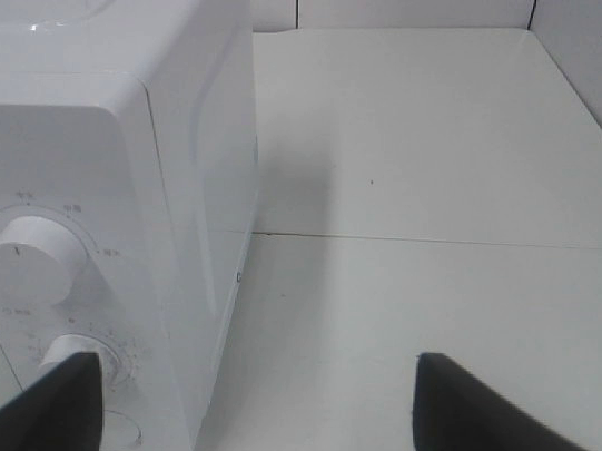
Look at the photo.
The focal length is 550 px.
> From the wrist camera's point of view, how high or low is the microwave at (171, 146) relative to the gripper's aim in cm? Round it. Spell it out.
Up two centimetres
> In the left-right direction, how far is the microwave at (171, 146) from the fingers in cm? Round it. Spell it out.
Left four centimetres
> How far away along the pointing direction is the microwave at (171, 146) from the gripper fingertips in cm? Round it. Spell it out.
Sixteen centimetres
